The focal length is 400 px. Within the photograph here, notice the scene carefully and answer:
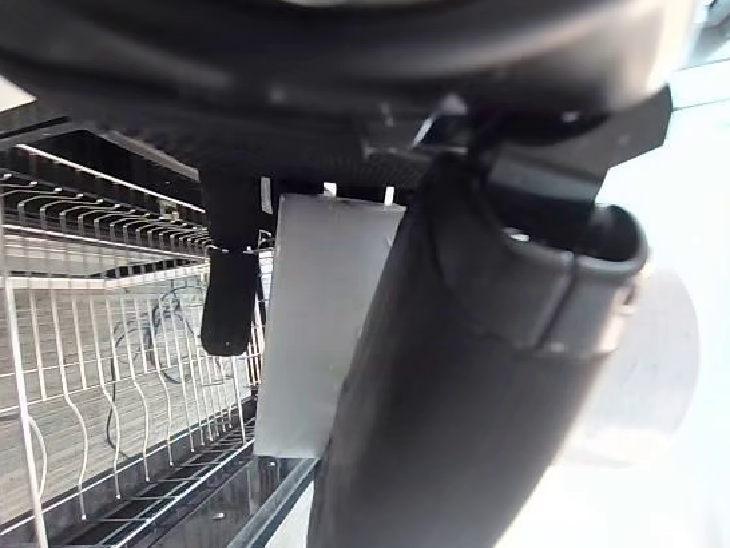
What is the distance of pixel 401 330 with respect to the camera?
0.06 metres

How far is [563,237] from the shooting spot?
61 millimetres

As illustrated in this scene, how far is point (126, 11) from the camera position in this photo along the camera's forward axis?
0.142 feet

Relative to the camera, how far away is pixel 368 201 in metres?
0.12

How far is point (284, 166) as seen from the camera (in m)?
0.08

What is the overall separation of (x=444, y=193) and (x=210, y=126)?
1.34 inches

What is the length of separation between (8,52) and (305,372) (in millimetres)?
78

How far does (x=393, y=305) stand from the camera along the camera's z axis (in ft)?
0.20

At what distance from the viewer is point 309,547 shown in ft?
0.30

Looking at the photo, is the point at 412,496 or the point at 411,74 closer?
the point at 411,74

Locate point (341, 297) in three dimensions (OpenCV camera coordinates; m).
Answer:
(-0.006, 0.006, 0.103)

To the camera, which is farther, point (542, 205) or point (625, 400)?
point (625, 400)

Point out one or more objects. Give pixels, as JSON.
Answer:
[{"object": "white wire rack", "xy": [71, 284]}, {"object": "cup", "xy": [308, 326]}]

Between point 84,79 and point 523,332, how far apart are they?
63 millimetres

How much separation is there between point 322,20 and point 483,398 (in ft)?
0.17

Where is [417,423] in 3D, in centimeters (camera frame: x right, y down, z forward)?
(0.8, 2.3, 6.2)

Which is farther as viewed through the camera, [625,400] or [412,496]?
[625,400]

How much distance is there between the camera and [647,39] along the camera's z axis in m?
0.04
